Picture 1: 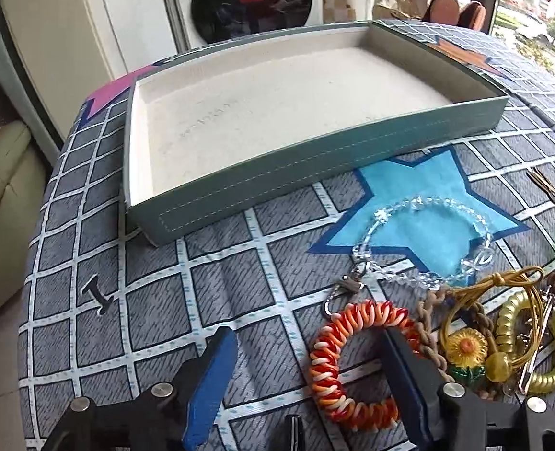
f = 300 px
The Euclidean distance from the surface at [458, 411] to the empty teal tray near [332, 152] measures 14 cm.
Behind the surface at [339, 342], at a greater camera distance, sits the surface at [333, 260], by 3 cm.
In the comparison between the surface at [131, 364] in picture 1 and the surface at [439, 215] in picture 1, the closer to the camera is the surface at [131, 364] in picture 1.
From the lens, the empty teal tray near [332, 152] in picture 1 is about 16 cm away.
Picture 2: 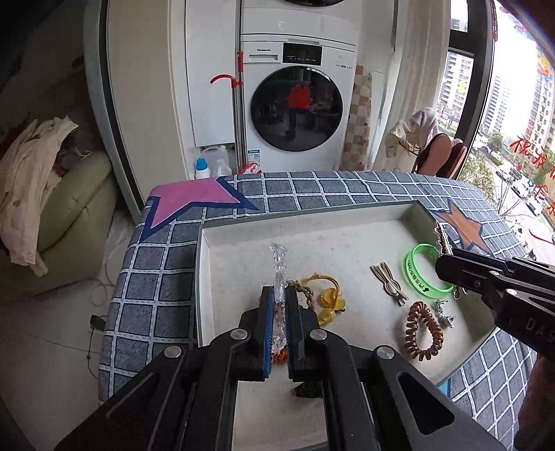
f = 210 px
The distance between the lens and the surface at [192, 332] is 17 cm.
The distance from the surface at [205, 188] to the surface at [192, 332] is 22 cm.
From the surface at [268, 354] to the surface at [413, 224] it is 28 cm.
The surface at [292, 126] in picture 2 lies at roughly 103 cm from the camera.
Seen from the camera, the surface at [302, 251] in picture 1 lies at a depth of 15 cm.
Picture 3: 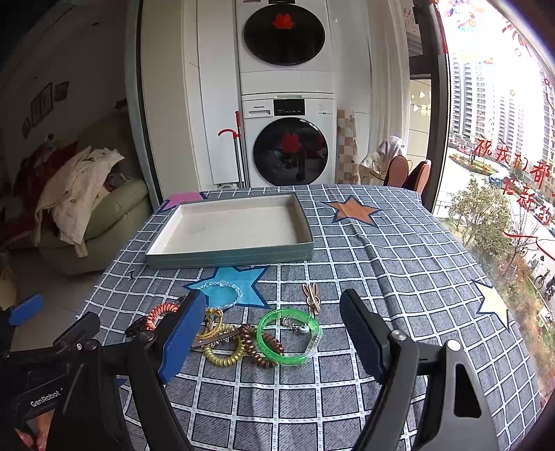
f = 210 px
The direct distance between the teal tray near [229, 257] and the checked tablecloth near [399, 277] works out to 27 cm.
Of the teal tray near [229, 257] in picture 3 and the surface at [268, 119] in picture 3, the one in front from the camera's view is the teal tray near [229, 257] in picture 3.
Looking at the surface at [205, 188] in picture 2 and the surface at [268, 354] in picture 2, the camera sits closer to the surface at [268, 354] in picture 2.
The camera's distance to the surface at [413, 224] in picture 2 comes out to 27 cm.
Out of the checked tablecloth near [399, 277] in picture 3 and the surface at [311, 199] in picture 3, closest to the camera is the checked tablecloth near [399, 277] in picture 3.
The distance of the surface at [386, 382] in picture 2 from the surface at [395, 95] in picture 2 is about 129 cm.
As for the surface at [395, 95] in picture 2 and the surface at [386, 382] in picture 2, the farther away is the surface at [395, 95] in picture 2.
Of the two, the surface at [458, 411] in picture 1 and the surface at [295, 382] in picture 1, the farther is the surface at [295, 382] in picture 1.
